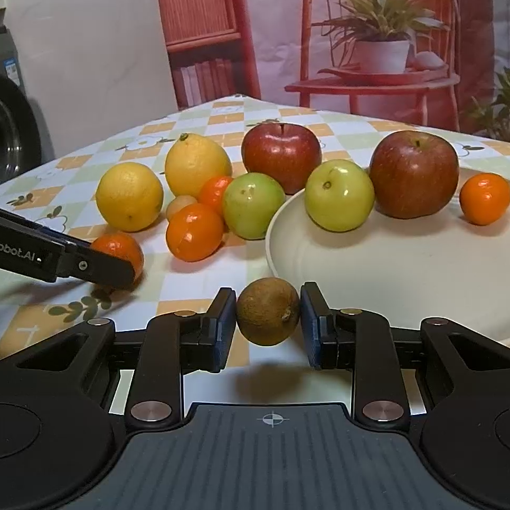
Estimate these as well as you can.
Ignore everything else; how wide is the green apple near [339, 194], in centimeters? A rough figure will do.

About 5 cm.

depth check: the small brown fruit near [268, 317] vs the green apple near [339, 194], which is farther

The green apple.

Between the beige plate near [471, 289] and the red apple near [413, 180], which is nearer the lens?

The beige plate.

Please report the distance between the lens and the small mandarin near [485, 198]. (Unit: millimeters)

About 236 mm.

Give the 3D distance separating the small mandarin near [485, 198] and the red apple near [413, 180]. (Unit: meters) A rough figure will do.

About 0.05 m.

